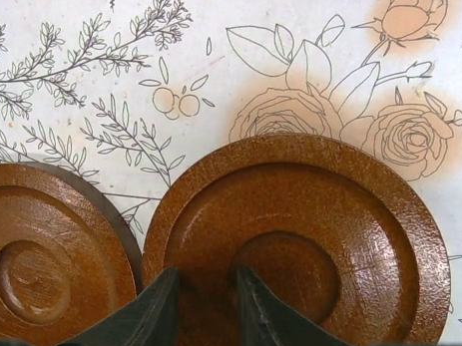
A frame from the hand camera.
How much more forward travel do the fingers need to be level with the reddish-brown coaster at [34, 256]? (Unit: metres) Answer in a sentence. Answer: The fingertips would draw even with the reddish-brown coaster at [34, 256] after a forward move of 0.022 metres.
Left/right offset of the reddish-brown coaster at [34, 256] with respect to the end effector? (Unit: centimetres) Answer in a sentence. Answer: The TCP must translate sideways to align with the reddish-brown coaster at [34, 256], by 7.9 centimetres left.
